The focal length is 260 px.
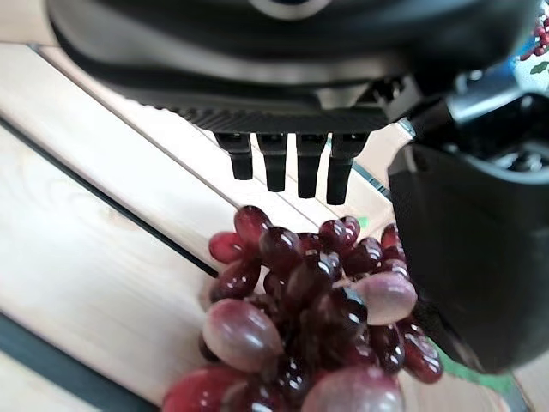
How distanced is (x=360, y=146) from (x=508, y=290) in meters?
0.066

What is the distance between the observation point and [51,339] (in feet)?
0.332

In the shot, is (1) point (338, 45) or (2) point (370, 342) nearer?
(1) point (338, 45)

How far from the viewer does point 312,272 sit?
0.383 feet

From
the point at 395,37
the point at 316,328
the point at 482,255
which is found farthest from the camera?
the point at 316,328

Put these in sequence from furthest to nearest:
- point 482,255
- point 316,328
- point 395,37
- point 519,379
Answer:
1. point 519,379
2. point 316,328
3. point 482,255
4. point 395,37

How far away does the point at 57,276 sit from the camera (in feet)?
0.375

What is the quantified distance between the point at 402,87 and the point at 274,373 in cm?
10.2

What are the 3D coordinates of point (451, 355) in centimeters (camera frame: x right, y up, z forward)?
(6.3, -5.4, 9.9)

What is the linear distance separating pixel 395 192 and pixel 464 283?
3.5 centimetres

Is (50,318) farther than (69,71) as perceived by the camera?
No

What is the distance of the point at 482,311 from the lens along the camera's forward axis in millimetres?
78

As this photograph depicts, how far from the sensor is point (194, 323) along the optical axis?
0.139 metres

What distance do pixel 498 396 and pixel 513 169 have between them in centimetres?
15.1

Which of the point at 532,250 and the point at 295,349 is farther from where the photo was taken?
the point at 295,349

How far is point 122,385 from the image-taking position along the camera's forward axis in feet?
0.352

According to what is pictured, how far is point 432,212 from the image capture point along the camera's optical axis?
0.250 feet

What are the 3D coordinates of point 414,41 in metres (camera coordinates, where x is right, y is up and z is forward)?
(0.023, 0.032, 0.047)

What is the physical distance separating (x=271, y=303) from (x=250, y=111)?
9.2 centimetres

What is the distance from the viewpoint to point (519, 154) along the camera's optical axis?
6.4 centimetres

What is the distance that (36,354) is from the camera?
0.317 feet

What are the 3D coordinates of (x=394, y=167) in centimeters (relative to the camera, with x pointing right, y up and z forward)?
(3.2, 1.4, 7.9)

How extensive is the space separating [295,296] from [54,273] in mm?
107
